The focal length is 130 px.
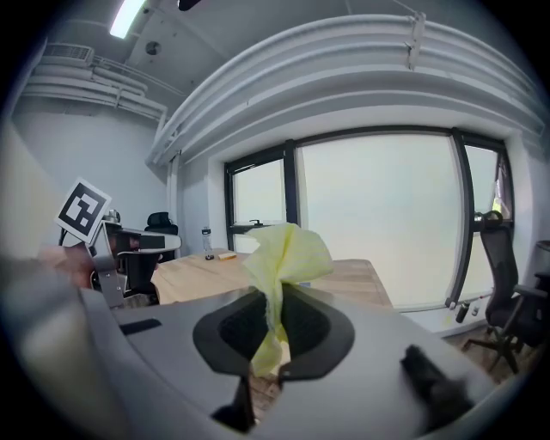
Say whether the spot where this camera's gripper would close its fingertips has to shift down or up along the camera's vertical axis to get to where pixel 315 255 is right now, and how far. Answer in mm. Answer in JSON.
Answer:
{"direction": "up", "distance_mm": 22}

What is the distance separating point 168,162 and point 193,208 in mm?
876

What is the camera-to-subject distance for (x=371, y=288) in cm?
41.9

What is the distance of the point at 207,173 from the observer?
4.546 feet

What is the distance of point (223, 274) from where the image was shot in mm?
665

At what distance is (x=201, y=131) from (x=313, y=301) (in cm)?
156.0

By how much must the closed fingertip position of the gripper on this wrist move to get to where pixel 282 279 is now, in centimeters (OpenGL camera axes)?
(1.1, 0.6, 1.0)

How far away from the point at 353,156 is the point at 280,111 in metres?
0.74

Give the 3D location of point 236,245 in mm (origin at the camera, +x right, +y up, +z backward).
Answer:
(-535, -341, -1648)

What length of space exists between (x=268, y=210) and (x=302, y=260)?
1.33 m

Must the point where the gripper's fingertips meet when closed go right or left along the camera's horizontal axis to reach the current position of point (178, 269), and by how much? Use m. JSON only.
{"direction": "left", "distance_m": 0.647}

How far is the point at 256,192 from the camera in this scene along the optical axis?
4.823ft

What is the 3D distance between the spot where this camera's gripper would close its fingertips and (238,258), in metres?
0.93

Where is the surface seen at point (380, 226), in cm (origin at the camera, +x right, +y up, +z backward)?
(86.1, -5.8, -92.2)

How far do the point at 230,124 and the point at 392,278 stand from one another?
2.13 meters

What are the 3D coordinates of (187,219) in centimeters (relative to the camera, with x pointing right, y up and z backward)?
(-130.0, -0.1, -166.8)

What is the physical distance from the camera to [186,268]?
28.91 inches

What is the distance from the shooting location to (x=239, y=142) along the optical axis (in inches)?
44.54

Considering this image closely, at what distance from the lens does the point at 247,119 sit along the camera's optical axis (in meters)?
1.06

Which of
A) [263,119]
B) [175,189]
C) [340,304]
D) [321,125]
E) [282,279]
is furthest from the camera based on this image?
[175,189]

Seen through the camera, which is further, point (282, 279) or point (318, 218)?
point (318, 218)

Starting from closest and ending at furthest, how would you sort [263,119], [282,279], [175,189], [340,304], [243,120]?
1. [340,304]
2. [282,279]
3. [263,119]
4. [243,120]
5. [175,189]

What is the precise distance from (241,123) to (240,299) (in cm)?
147.4

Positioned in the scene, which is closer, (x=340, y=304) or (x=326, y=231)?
(x=340, y=304)

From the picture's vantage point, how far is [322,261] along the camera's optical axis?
0.11 metres

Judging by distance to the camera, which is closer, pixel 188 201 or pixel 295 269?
pixel 295 269

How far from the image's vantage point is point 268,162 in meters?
1.35
